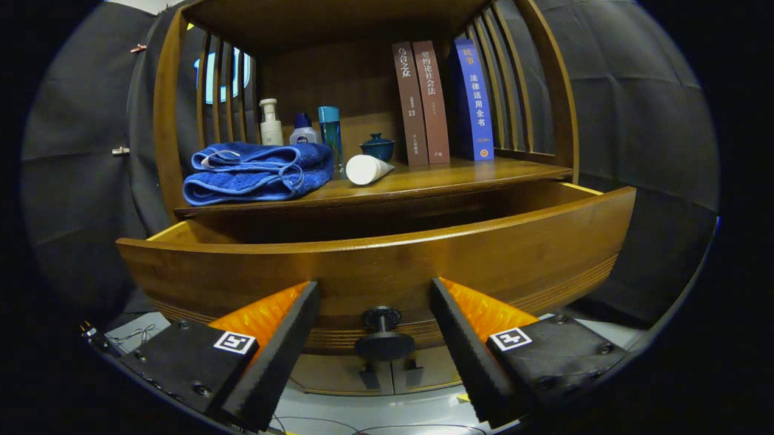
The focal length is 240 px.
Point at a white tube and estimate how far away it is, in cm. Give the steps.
Pixel: (367, 169)
Endpoints: (346, 162), (381, 178)
Span in the image = √((381 − 346)² + (178 − 162)²) = 38 px
Physical span ≈ 4.4 cm
Depth = focal length × physical span / span in the image = 240 × 4.4 / 38 = 27.8 cm
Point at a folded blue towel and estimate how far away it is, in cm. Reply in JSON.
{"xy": [257, 172], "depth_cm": 25.3}
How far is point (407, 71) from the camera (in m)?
0.385
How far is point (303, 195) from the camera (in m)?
0.260
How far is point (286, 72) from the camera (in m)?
0.527
